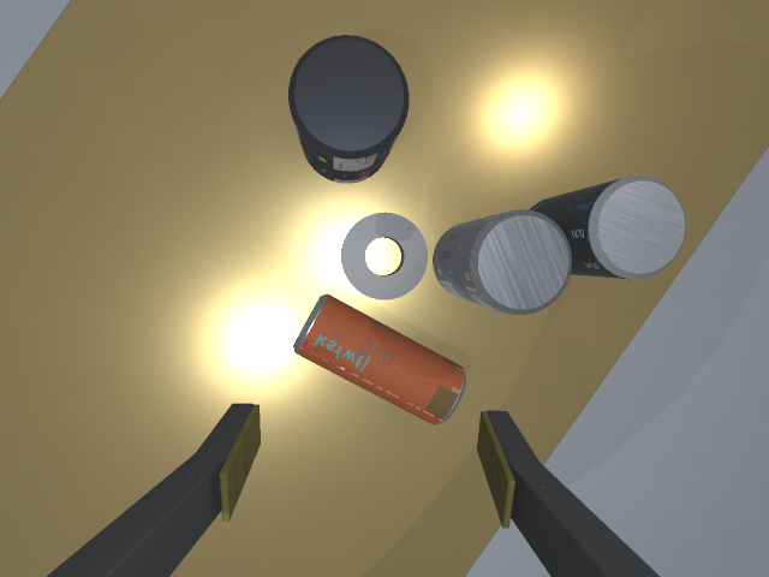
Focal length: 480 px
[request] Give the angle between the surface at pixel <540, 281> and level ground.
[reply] 0°
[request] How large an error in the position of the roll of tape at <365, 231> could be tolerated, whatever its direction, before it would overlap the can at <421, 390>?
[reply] 0.013 m
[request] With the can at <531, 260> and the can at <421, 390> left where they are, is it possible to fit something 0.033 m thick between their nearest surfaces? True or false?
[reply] true
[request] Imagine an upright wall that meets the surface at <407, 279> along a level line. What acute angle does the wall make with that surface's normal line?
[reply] 0°
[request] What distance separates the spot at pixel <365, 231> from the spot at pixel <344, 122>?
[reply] 0.111 m
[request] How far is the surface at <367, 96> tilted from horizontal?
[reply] 0°
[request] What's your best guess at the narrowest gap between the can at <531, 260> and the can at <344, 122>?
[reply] 0.076 m
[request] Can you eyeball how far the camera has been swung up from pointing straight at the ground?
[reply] 7°
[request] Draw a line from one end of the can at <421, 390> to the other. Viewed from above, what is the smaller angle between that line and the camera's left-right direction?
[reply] 29°
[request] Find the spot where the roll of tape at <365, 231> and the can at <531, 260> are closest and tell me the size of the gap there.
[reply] 0.007 m
